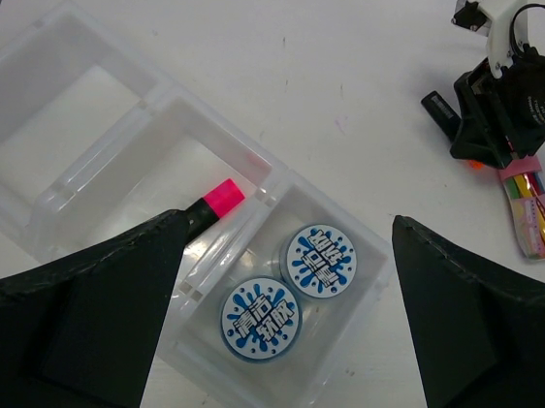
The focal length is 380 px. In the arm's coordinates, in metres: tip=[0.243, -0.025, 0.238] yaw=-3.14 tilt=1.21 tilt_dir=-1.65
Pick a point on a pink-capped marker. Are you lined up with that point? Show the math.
Pink-capped marker: at (217, 201)
Spot straight below the gripper: (247, 270)
Offset right in the picture ≈ -0.032 m
Offset up in the picture ≈ 0.061 m
Picture right, in the arm's axes = (cos(yaw), sin(yaw)) = (cos(-3.14), sin(-3.14)) = (-1.000, -0.002)
Picture up, in the arm's axes = (-sin(yaw), cos(yaw)) = (0.002, -1.000)
Move = offset right × picture right + offset up × picture up = -0.032 × (-1.000, -0.002) + 0.061 × (0.002, -1.000) = (0.032, -0.061) m
New position = tip + move = (0.243, -0.025) + (0.032, -0.061) = (0.275, -0.086) m
Length of the move = √(0.032² + (-0.061)²) = 0.069 m
Lined up (within 0.02 m)? 0.069 ≥ 0.02, so no
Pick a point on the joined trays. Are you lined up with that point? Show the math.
Joined trays: at (158, 98)
Spot straight below the gripper: (247, 270)
Offset right in the picture ≈ -0.085 m
Offset up in the picture ≈ 0.129 m
Picture right, in the arm's axes = (cos(yaw), sin(yaw)) = (cos(-3.14), sin(-3.14)) = (-1.000, -0.002)
Picture up, in the arm's axes = (-sin(yaw), cos(yaw)) = (0.002, -1.000)
Move = offset right × picture right + offset up × picture up = -0.085 × (-1.000, -0.002) + 0.129 × (0.002, -1.000) = (0.085, -0.129) m
New position = tip + move = (0.243, -0.025) + (0.085, -0.129) = (0.328, -0.154) m
Length of the move = √(0.085² + (-0.129)²) = 0.154 m
Lined up (within 0.02 m)? 0.154 ≥ 0.02, so no
